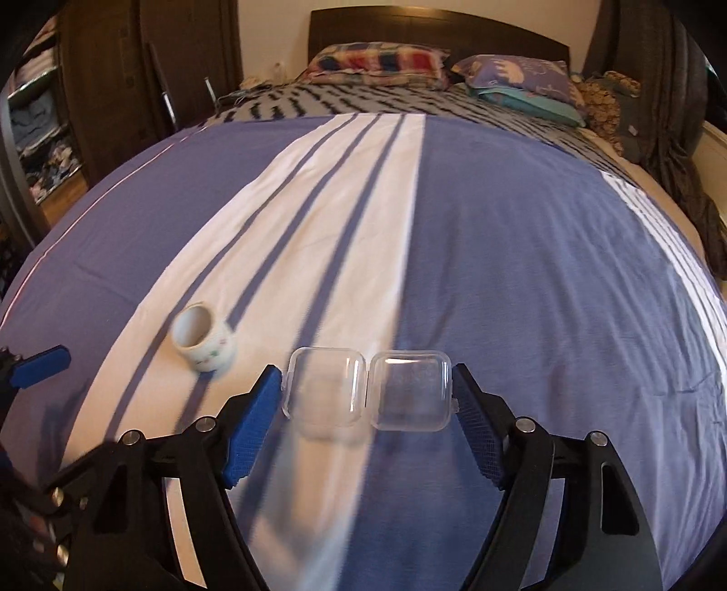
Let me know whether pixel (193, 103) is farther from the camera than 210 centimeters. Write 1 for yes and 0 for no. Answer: 0
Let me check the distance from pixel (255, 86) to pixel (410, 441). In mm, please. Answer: roughly 1958 millimeters
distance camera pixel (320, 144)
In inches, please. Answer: About 15.0 inches from the camera.
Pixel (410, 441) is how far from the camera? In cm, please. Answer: 11.7 centimeters from the camera.
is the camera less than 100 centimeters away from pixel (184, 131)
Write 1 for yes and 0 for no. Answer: 1
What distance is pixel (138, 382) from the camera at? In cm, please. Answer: 13.2 centimeters.
